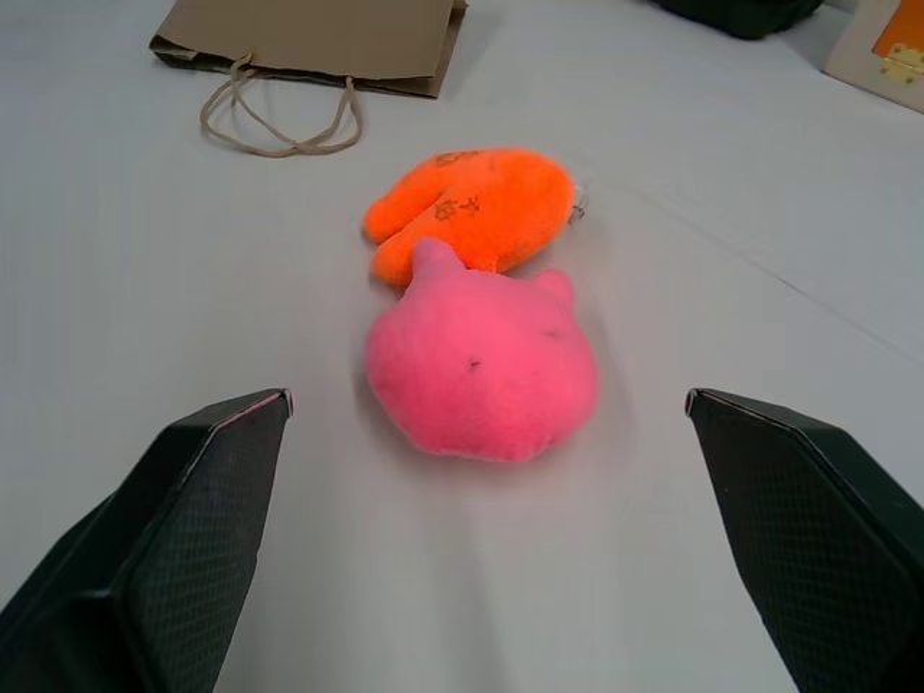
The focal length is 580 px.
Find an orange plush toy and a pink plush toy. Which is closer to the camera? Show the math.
Orange plush toy: at (495, 202), depth ~ 25.4 cm
Pink plush toy: at (482, 368), depth ~ 19.0 cm
Depths: 19.0 < 25.4
Answer: pink plush toy
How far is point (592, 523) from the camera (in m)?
0.21
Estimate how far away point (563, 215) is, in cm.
26.9
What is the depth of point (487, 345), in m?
0.19
